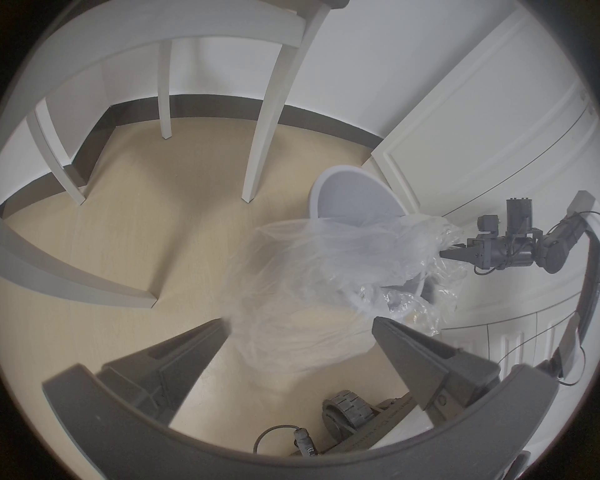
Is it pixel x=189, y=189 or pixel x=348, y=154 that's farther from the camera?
pixel x=348, y=154
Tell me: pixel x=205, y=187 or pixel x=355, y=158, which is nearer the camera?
pixel x=205, y=187
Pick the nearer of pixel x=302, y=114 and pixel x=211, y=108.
pixel x=211, y=108
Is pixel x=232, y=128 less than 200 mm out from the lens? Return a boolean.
false
